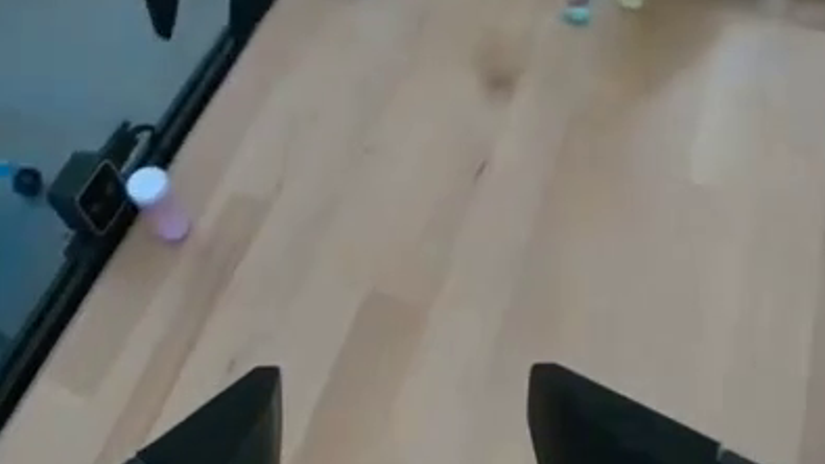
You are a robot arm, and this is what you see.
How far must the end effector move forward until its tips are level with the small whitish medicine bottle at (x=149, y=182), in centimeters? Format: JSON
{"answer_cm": 35.4}
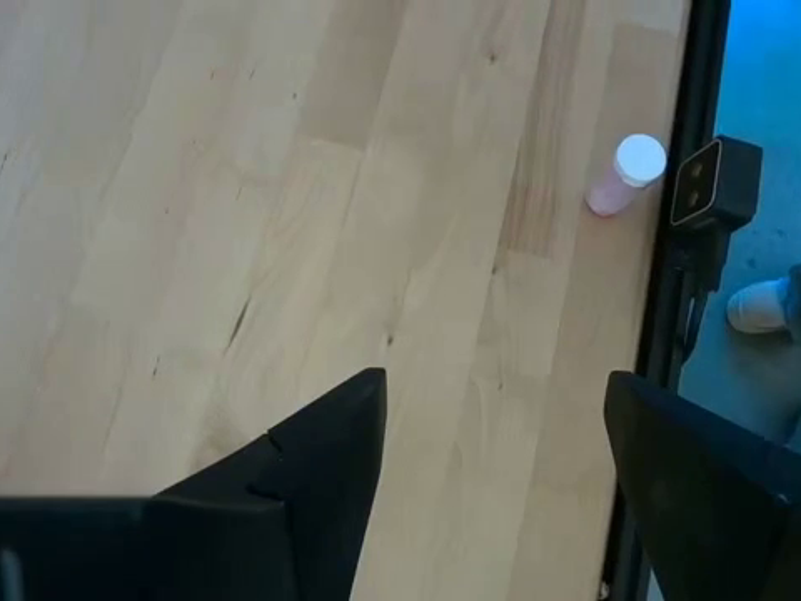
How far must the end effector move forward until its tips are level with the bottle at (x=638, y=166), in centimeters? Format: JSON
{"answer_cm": 19.4}
